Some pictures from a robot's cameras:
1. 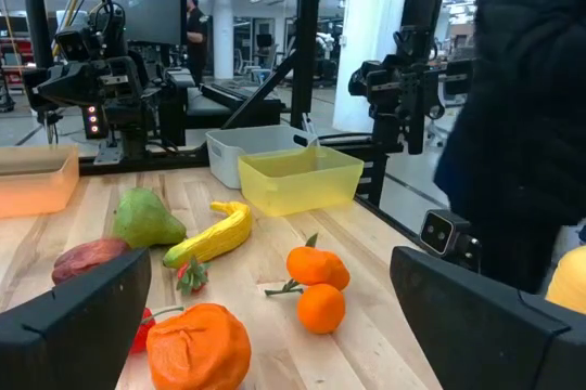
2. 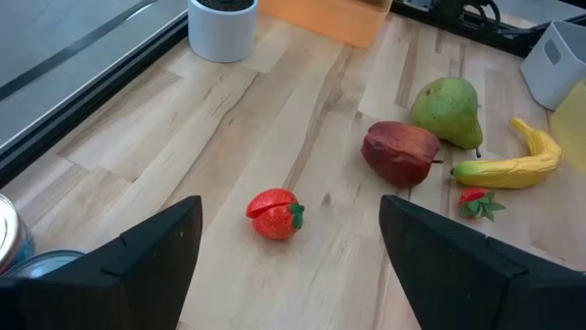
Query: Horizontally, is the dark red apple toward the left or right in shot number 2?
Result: right
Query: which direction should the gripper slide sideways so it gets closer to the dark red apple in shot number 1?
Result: left
